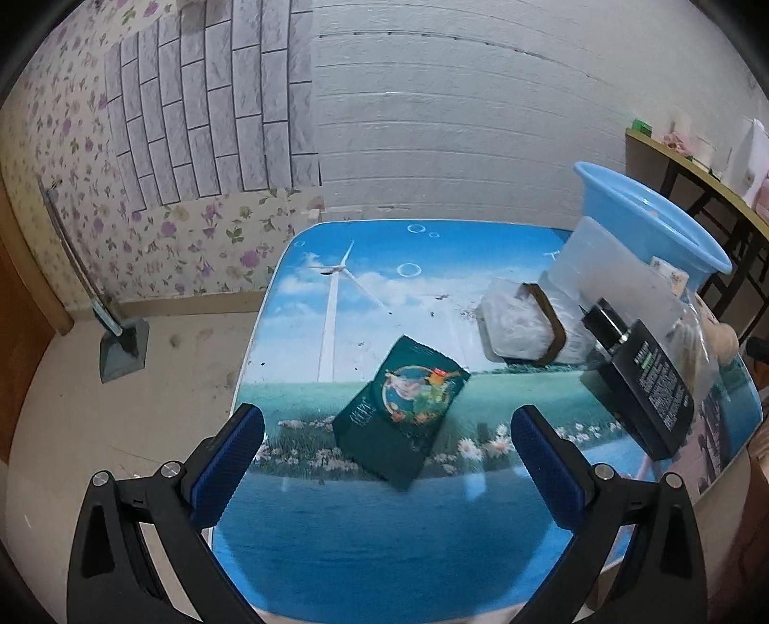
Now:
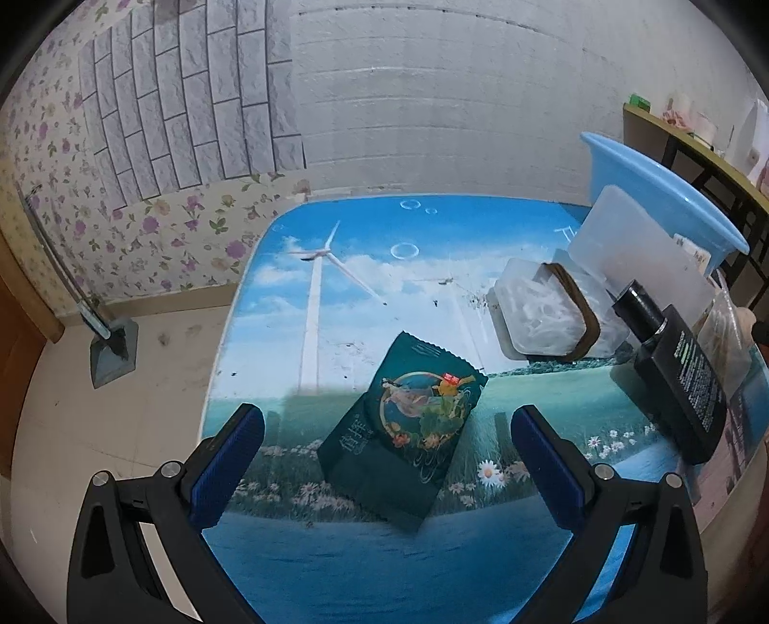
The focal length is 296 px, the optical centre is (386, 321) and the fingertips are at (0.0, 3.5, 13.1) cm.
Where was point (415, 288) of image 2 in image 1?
[415, 301]
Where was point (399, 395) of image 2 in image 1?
[398, 382]
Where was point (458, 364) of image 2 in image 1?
[447, 362]
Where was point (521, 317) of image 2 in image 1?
[499, 326]
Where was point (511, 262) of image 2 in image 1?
[495, 282]
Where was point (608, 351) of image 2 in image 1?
[579, 358]
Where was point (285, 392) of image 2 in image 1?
[306, 378]
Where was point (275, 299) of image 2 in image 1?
[297, 305]
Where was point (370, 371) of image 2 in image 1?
[376, 365]
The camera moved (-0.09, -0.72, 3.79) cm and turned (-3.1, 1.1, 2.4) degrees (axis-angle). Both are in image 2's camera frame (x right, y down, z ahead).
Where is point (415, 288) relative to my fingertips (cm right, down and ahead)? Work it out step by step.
Same point in image 1: (415, 301)
Lens distortion: small
With the camera's turn undone = (415, 301) rotated by (3.1, -1.1, -2.4) degrees = (408, 284)
Disparity in x = 408 - 415 = -7 px, too small to triangulate
Depth by eye ≈ 18.6 cm
Right of the camera = (x - centre x) × depth / focal length = (415 - 386) × 18.6 / 296 = 1.8 cm
Down from the camera = (y - centre y) × depth / focal length = (288 - 321) × 18.6 / 296 = -2.1 cm
Offset = (right, down, depth) - fingertips = (1.8, -2.1, 18.6) - (0.0, 3.5, 13.1) = (1.8, -5.6, 5.5) cm
Between the fingers? no
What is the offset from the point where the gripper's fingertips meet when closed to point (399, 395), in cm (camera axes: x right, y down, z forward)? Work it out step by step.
Same point in image 1: (398, 382)
Lens distortion: small
With the camera's turn undone = (398, 382) rotated by (3.1, -1.1, -2.4) degrees = (394, 365)
Disparity in y = 365 - 395 = -30 px
Pixels from centre = 365 - 321 = 44 px
Depth = (focal length × move down - pixels from centre × move ahead) / disparity = (296 × (-0.72) - 44 × 3.79) / (-30) = (-213.12 - 166.76) / (-30) = -379.88 / (-30) = 12.7 cm
Right of the camera = (x - centre x) × depth / focal length = (399 - 386) × 12.7 / 296 = 0.6 cm
Down from the camera = (y - centre y) × depth / focal length = (395 - 321) × 12.7 / 296 = 3.2 cm
Offset = (right, down, depth) - fingertips = (0.6, 3.2, 12.7) - (0.0, 3.5, 13.1) = (0.6, -0.3, -0.4) cm
Between the fingers? yes
